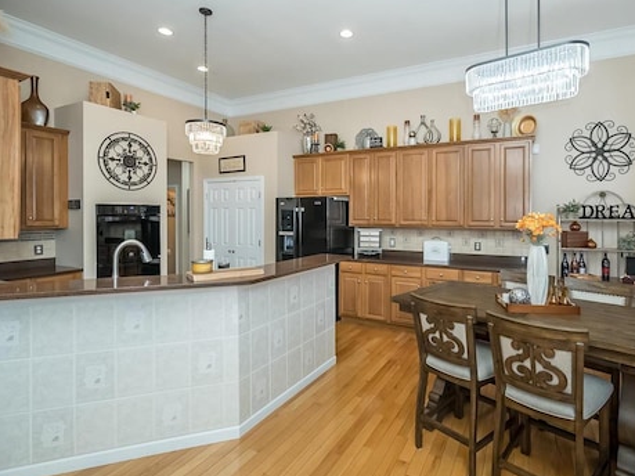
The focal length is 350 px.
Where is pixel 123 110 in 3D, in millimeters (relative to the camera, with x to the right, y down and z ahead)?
(-2276, -1547, 4514)

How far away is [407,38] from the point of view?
3.67 metres

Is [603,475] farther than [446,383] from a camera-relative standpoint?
No

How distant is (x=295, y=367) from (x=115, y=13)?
369 cm

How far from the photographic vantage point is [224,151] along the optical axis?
5.74m

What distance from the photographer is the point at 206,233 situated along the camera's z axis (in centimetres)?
597

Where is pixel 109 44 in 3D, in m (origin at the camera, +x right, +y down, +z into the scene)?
(-2.31, -2.20, 4.27)

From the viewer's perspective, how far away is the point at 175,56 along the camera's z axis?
4467 mm

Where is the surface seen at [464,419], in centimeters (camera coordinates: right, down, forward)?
(106, 130, 243)

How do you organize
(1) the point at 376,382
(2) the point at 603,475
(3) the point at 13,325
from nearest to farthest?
(2) the point at 603,475, (3) the point at 13,325, (1) the point at 376,382

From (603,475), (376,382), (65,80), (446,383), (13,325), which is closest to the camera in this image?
(603,475)

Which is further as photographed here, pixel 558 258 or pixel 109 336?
pixel 558 258

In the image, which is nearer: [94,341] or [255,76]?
[94,341]

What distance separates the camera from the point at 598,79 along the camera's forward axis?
11.2ft

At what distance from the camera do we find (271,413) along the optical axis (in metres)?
2.68

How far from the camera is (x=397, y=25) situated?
344 centimetres

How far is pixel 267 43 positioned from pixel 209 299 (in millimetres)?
3059

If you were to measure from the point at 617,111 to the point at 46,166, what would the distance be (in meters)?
6.03

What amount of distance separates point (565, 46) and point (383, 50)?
2.48 meters

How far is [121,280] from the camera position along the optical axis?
2.31 m

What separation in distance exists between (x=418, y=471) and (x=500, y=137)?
11.3 feet

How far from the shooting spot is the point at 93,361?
86.3 inches

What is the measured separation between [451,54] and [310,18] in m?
1.80
